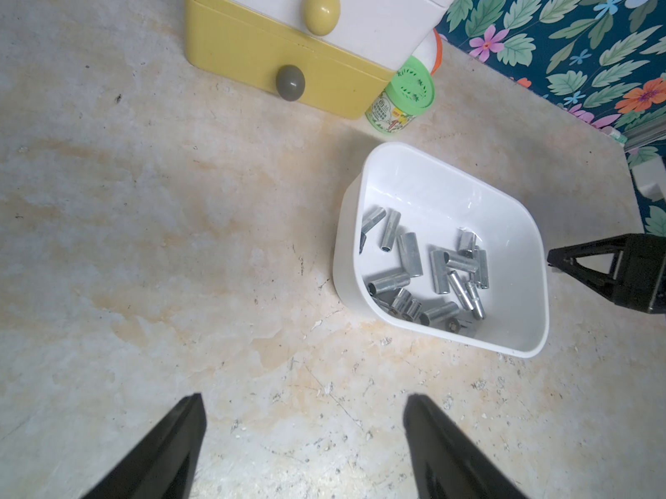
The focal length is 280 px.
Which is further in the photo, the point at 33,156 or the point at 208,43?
the point at 208,43

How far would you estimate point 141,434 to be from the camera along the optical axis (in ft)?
0.623

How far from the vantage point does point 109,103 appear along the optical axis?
0.741 ft

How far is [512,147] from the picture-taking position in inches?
19.48

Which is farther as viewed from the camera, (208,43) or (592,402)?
(592,402)

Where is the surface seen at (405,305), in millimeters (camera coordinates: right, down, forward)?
(75, 56, 302)

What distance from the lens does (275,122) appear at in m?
0.294

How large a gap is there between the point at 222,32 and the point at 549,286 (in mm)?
524

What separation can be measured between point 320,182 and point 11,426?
0.962ft

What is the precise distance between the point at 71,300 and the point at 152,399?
0.089 metres

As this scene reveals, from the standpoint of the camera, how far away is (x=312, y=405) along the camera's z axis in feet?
0.818

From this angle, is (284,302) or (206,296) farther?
(284,302)

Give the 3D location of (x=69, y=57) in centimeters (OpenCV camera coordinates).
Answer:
(-22.2, -15.3, 21.9)

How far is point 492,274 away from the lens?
1.259ft

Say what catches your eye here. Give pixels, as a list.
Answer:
- box [345, 241]

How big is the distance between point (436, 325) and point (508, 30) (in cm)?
48.2

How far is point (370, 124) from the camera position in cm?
35.5

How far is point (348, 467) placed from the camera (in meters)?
0.252
